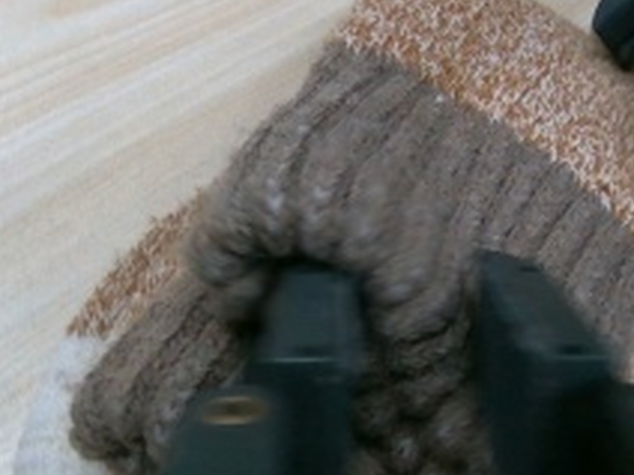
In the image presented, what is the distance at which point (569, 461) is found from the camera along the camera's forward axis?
0.075 m

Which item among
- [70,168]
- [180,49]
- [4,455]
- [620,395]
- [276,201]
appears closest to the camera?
[620,395]

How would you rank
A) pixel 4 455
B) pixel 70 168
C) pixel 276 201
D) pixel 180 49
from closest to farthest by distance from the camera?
pixel 276 201 < pixel 4 455 < pixel 70 168 < pixel 180 49

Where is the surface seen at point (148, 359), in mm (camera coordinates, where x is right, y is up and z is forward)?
(-26, -19, 104)

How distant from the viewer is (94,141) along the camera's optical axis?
0.179 metres

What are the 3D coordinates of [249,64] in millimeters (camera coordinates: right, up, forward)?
(-20, 52, 200)

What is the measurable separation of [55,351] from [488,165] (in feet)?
0.344

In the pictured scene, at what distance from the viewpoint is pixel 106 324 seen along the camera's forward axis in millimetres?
148

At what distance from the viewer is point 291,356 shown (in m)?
0.077

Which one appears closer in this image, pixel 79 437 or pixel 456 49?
pixel 79 437

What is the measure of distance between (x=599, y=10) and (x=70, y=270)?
14.3cm

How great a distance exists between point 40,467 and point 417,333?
0.293 ft

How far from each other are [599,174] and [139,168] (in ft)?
0.379

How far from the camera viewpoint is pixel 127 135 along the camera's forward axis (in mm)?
182

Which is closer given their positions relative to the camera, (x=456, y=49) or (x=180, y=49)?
(x=456, y=49)

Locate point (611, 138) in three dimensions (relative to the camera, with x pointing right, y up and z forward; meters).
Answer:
(0.066, 0.022, 0.142)

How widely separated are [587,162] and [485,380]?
69 millimetres

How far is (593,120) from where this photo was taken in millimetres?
144

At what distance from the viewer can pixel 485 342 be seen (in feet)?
0.299

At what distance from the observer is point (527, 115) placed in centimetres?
14.3

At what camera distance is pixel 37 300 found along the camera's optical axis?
156mm

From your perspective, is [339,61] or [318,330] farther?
[339,61]
